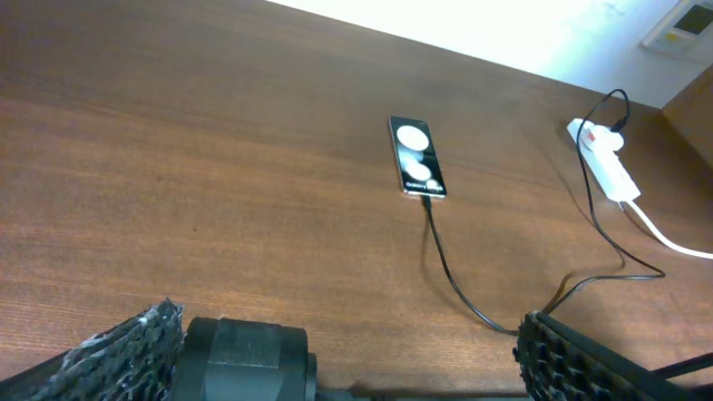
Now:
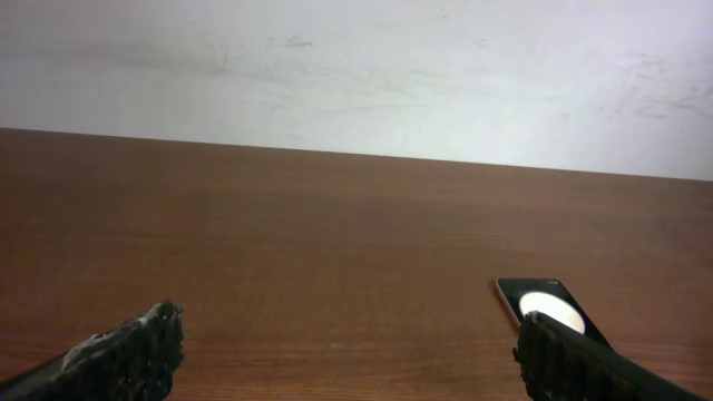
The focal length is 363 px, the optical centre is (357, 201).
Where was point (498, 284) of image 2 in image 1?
[390, 119]
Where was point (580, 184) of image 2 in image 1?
[477, 68]
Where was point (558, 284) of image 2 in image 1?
[425, 124]
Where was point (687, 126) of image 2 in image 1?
[563, 37]
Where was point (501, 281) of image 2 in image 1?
[392, 117]
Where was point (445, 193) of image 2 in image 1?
[376, 58]
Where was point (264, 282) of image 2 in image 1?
[248, 95]
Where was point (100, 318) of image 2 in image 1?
[152, 99]
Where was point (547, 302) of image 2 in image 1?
[413, 132]
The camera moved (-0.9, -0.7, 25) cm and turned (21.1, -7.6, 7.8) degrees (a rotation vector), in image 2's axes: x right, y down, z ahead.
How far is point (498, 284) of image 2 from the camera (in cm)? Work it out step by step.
Same point in image 1: (390, 119)
Lens distortion: small
Without the rotation = (390, 119) rotated by (-21.1, 7.6, -7.8) degrees = (436, 247)
Parallax in x = 436 - 498 = -62 px
Pixels from centre = 436 - 357 = 79 px
Depth = (focal length * move right - pixels from centre * move ahead) / parallax = (363 * (-0.9) - 79 * 25) / (-62) = (-326.7 - 1975) / (-62) = -2301.7 / (-62) = 37.1 cm
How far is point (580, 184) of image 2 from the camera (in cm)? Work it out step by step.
Same point in image 1: (477, 68)
Lens distortion: small
Without the rotation = (477, 68) rotated by (-21.1, 7.6, -7.8) degrees = (512, 186)
Parallax in x = 512 - 580 = -68 px
Pixels from centre = 512 - 357 = 155 px
Depth = (focal length * move right - pixels from centre * move ahead) / parallax = (363 * (-0.9) - 155 * 25) / (-68) = (-326.7 - 3875) / (-68) = -4201.7 / (-68) = 61.8 cm
